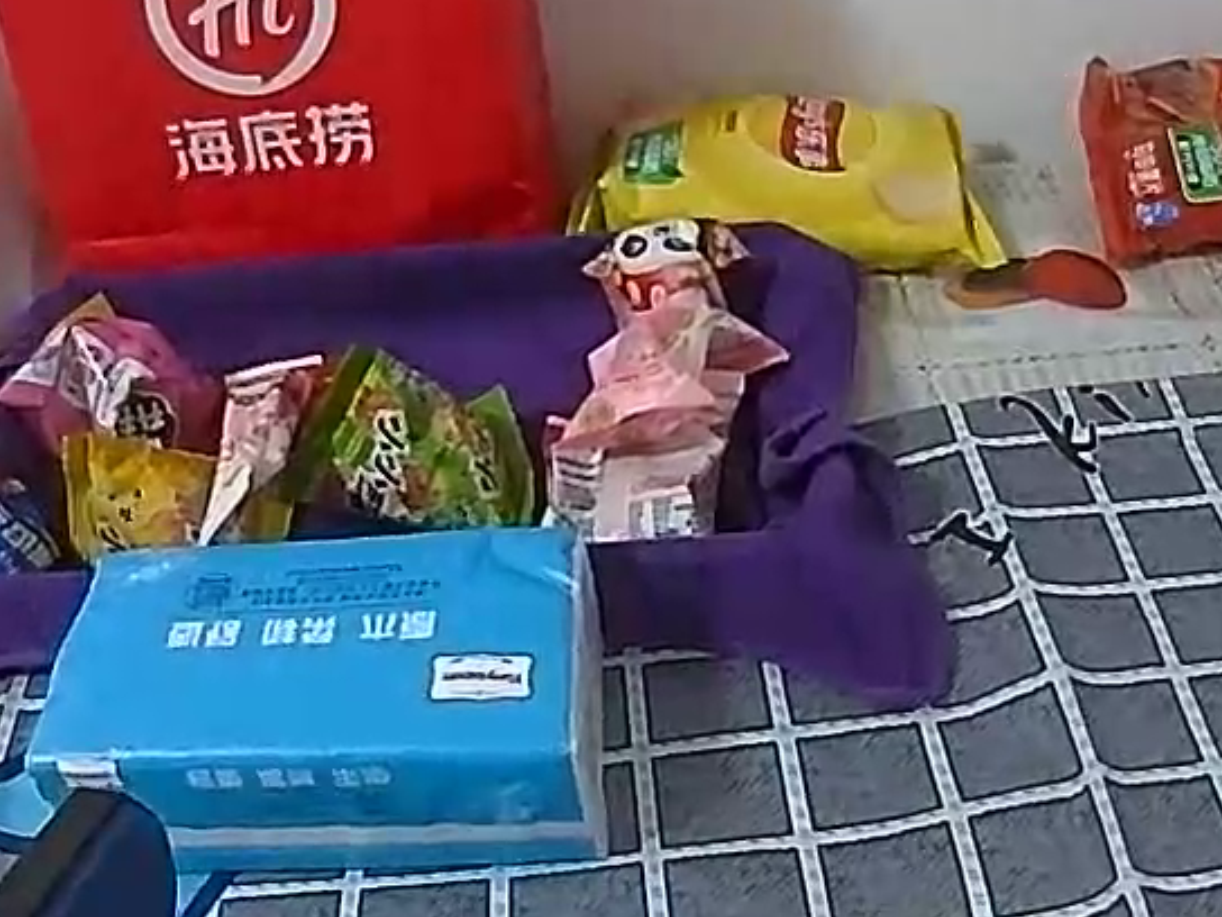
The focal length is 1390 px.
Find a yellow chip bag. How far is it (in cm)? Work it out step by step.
Pixel: (879, 183)
Endpoints: (604, 163), (969, 192)
Apparent size = sqrt((969 - 604)**2 + (192 - 163)**2) = 366 px
Real size ~ 16.4 cm
Depth = focal length * real size / apparent size = 1390 * 16.4 / 366 = 62.3 cm
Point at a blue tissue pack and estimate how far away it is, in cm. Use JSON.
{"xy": [317, 711], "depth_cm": 34.5}
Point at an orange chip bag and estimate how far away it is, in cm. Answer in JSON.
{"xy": [1202, 151], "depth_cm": 62.0}
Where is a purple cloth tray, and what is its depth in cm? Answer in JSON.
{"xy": [816, 589], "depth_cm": 41.7}
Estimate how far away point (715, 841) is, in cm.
37.6
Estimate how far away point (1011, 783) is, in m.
0.38
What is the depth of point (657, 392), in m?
0.46
